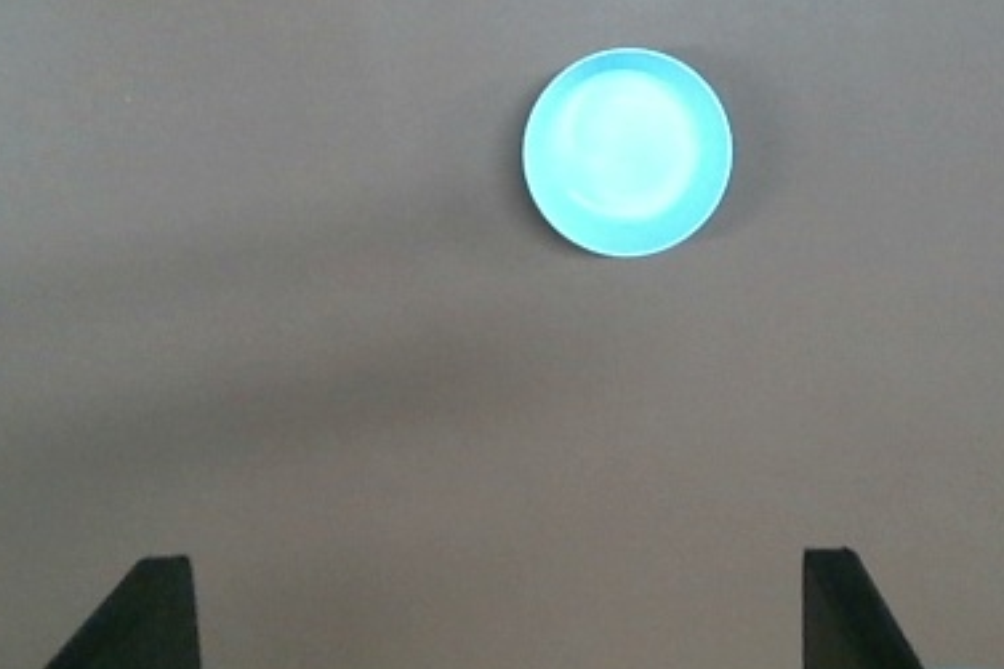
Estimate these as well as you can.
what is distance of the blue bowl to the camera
The camera is 25.0 inches from the blue bowl.

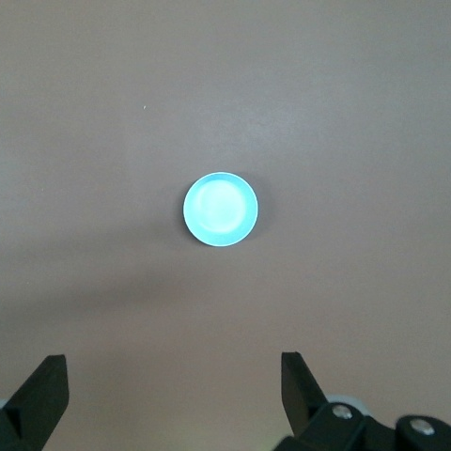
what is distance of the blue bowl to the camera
The camera is 24.8 inches from the blue bowl.

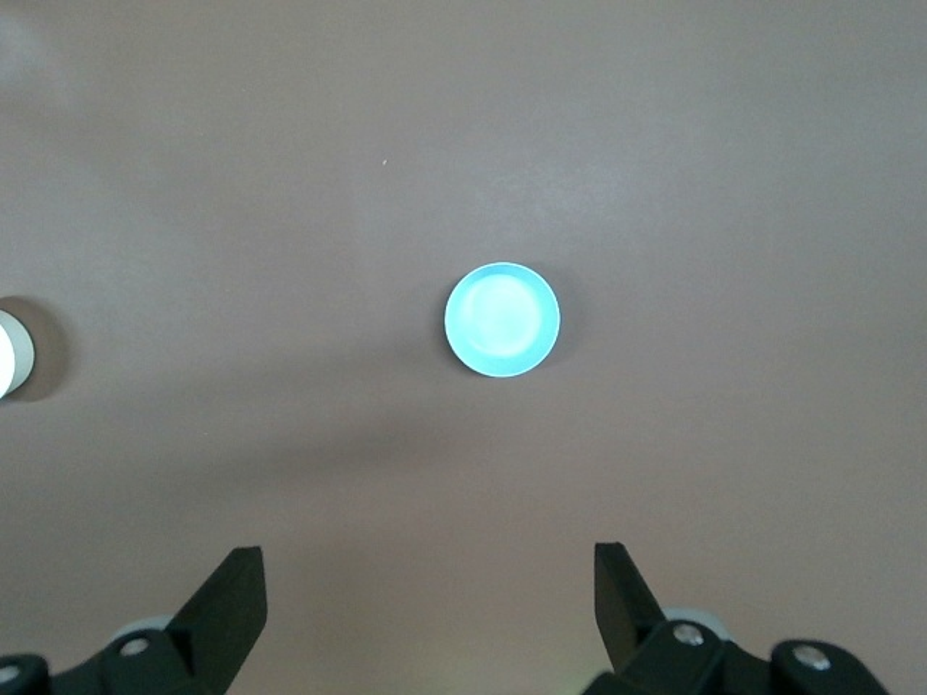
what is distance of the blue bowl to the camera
The camera is 24.8 inches from the blue bowl.

